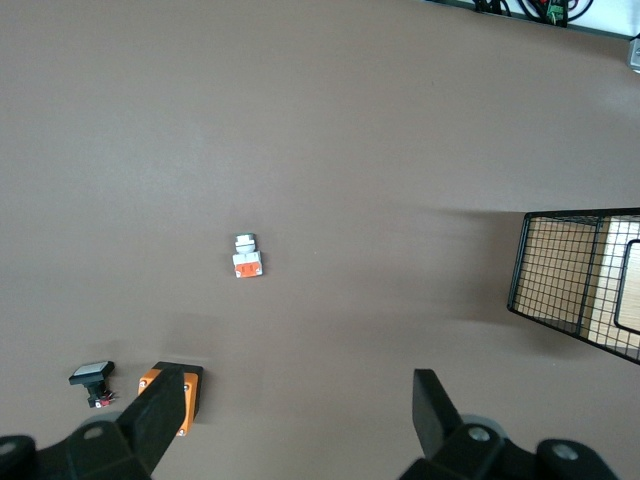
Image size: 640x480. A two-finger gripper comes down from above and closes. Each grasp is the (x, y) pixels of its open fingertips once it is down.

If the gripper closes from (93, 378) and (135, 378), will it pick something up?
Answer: No

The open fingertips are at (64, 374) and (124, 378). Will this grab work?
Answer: Yes

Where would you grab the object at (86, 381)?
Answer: [[65, 379], [123, 379]]

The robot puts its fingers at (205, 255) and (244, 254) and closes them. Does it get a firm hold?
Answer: No

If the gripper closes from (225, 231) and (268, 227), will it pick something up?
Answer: No

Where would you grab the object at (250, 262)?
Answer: [[229, 256], [267, 253]]

